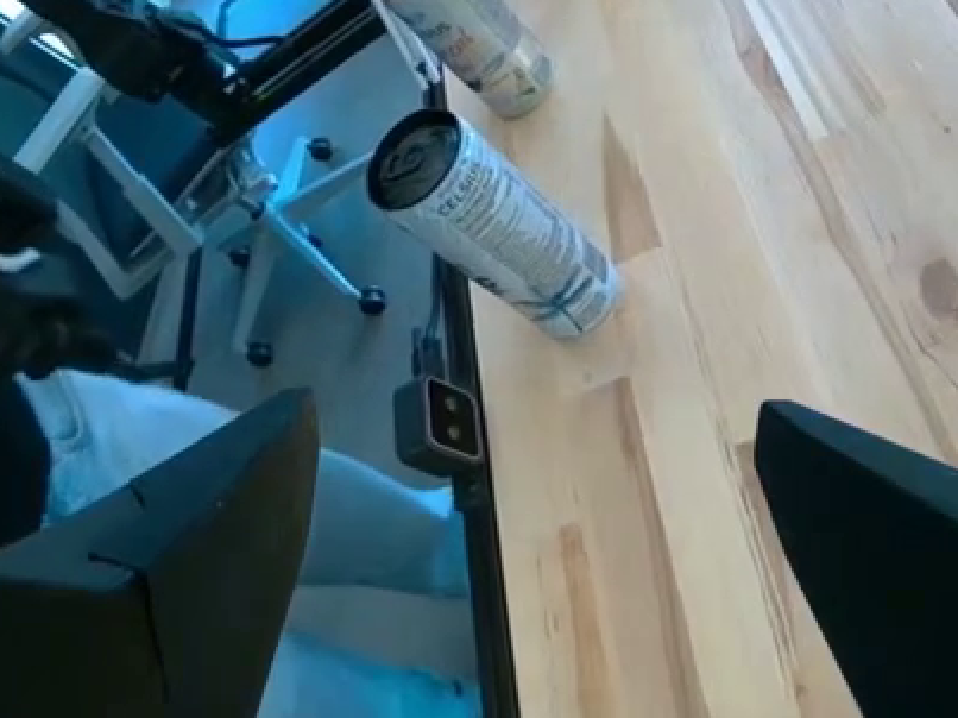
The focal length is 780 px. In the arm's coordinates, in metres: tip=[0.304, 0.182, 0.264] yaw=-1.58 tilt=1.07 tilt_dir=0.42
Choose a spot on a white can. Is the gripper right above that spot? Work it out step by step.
White can: pixel (450, 189)
Going straight down, the gripper lands at: (942, 653)
Gap right in the picture ≈ -0.118 m
Gap up in the picture ≈ 0.183 m
Picture right, in the arm's axes = (cos(yaw), sin(yaw)) = (cos(-1.58), sin(-1.58)) = (-0.009, -1.000)
Picture up, in the arm's axes = (-sin(yaw), cos(yaw)) = (1.000, -0.009)
Move = gap right × picture right + gap up × picture up = -0.118 × (-0.009, -1.000) + 0.183 × (1.000, -0.009) = (0.184, 0.116) m
Goal = tip + move = (0.304, 0.182) + (0.184, 0.116) = (0.488, 0.298) m
Length of the move = √(0.184² + 0.116²) = 0.218 m
Lined up (within 0.02 m)? 0.218 ≥ 0.02, so no
